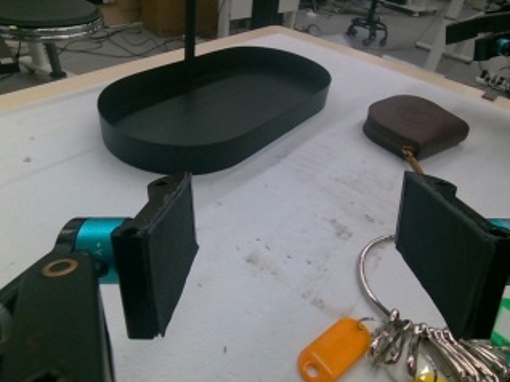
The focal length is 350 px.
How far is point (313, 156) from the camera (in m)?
0.343
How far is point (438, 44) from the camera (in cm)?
252.3
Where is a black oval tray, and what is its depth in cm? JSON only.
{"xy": [196, 111], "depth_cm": 37.8}
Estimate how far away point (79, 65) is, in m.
1.891
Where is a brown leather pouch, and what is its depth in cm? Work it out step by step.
Position in the image: (409, 125)
Edge pixels: (373, 104), (446, 147)
Span in the image = sqrt((446 - 373)^2 + (147 - 104)^2) = 85 px
Actual span ≈ 9.0 cm
Distance = focal length * actual span / span in the image = 350 * 9.0 / 85 = 37.1 cm
